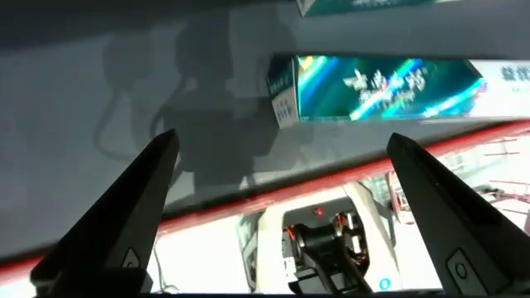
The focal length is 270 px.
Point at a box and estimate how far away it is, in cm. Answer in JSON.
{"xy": [326, 88], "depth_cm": 16.4}
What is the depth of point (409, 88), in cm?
17.0
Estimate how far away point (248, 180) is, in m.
0.210
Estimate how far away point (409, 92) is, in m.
0.170
